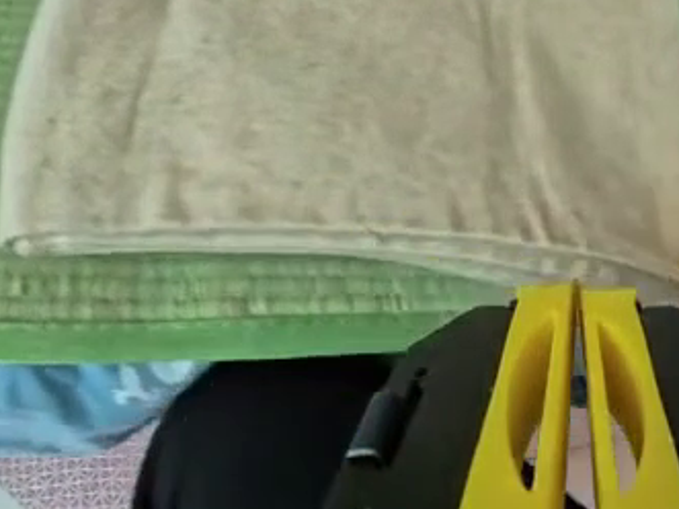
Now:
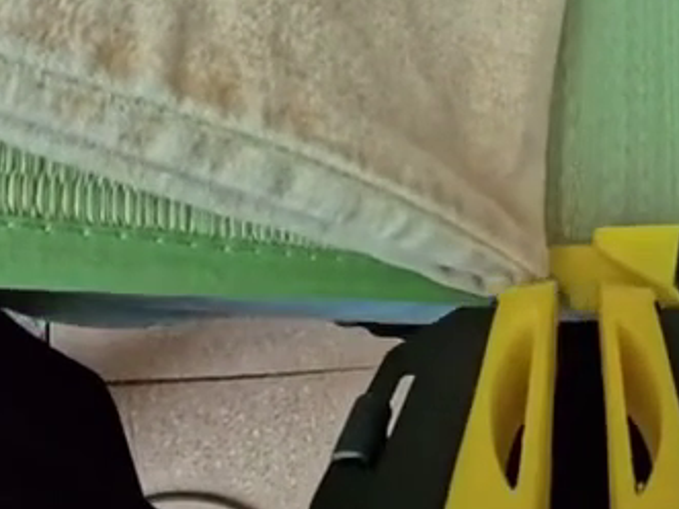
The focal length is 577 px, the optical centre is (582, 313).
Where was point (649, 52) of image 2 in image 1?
out of view
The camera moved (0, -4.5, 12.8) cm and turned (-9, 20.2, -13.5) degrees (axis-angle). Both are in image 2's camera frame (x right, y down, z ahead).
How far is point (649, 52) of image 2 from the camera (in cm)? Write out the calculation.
Same point in image 1: out of view, so can't triangulate
Depth by eye ≈ 45.7 cm
